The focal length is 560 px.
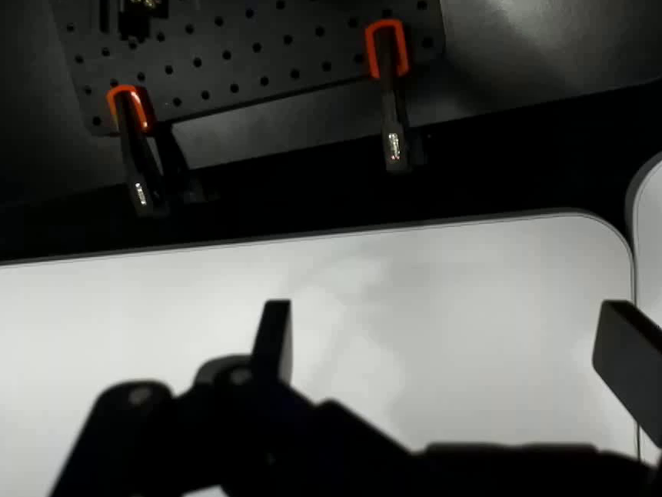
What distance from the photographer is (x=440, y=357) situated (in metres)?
0.516

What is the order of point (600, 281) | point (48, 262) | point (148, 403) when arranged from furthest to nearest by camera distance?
point (48, 262)
point (600, 281)
point (148, 403)

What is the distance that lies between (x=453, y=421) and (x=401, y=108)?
11.66 inches

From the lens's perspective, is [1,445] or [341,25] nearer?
[341,25]

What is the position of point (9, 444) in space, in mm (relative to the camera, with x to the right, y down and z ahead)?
(-366, 223, 641)

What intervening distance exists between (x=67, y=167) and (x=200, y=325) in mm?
191

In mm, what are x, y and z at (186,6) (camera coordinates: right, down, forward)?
(-112, -188, 443)

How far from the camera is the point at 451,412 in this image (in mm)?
527

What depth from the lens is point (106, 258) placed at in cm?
56.2

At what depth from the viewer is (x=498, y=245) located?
0.483m

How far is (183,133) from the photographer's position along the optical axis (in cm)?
47.6

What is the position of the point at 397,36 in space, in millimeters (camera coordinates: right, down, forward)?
(47, -152, 407)

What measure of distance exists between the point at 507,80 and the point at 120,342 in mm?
443

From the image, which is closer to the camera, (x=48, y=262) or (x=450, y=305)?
(x=450, y=305)

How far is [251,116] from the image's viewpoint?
46.0cm

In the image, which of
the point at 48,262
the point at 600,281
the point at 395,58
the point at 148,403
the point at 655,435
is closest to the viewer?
the point at 148,403

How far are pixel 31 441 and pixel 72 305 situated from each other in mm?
182

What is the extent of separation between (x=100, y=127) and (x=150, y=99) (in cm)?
5.5

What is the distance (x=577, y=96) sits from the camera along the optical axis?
16.05 inches

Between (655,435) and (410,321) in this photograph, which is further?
(410,321)

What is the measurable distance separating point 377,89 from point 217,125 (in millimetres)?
136

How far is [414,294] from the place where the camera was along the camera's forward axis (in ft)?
1.667

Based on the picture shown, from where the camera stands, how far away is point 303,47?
42.9 cm
